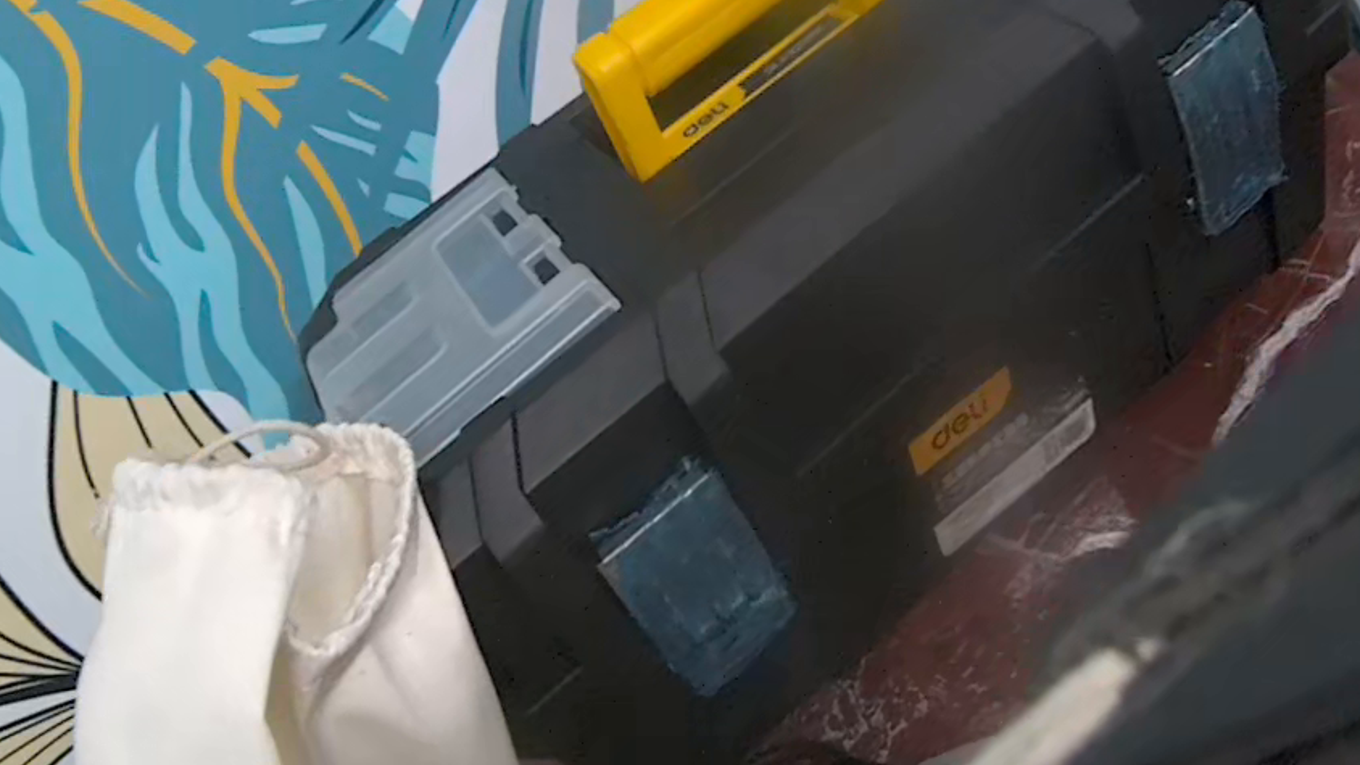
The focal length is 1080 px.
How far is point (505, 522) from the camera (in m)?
0.32
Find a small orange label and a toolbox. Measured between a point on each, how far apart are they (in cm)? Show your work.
Small orange label: pixel (990, 395), depth ≈ 41.6 cm
Toolbox: pixel (775, 314), depth ≈ 34.8 cm
Gap in the image plane ≈ 8.7 cm
Depth gap = 41.6 − 34.8 = 6.8 cm
Straight-line distance = √(gap in the image plane² + depth gap²) = √(8.7² + 6.8²) = 11.0 cm
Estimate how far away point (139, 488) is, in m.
0.24
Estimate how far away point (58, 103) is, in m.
0.43
